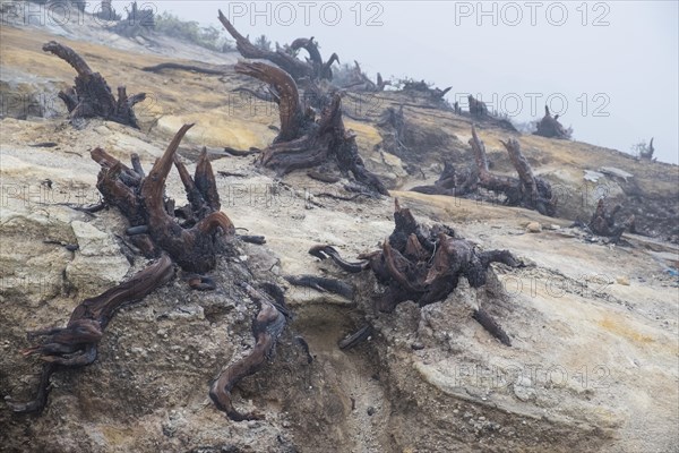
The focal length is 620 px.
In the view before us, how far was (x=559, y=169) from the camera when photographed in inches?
661

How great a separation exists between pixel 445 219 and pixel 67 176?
589 centimetres

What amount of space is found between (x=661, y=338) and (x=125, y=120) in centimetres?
852

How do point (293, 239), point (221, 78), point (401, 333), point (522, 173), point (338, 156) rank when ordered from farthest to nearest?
point (221, 78), point (522, 173), point (338, 156), point (293, 239), point (401, 333)

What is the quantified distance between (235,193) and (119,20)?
74.3 ft

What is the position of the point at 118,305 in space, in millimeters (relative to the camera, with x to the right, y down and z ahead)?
(-1643, 584, 4598)

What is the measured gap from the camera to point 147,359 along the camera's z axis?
14.9 feet

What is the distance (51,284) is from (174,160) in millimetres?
1518

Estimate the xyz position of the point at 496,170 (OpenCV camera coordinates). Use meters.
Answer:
(4.40, -1.57, 17.38)

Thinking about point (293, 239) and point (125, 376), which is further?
point (293, 239)

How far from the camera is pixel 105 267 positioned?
481 centimetres

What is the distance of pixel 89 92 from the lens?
9.91m

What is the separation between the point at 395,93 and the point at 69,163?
16999 mm

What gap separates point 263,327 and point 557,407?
7.73 feet

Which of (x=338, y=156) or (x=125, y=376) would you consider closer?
(x=125, y=376)

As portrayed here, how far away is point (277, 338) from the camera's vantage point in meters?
4.97

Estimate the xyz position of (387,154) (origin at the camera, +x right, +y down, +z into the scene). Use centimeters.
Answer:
(124, -185, 1595)

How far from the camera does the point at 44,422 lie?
14.6ft

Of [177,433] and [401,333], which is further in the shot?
[401,333]

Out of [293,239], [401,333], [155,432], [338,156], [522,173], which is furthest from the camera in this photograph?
[522,173]

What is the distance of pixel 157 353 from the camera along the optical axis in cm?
458

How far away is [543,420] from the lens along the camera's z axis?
185 inches

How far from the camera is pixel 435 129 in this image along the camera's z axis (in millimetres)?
18953
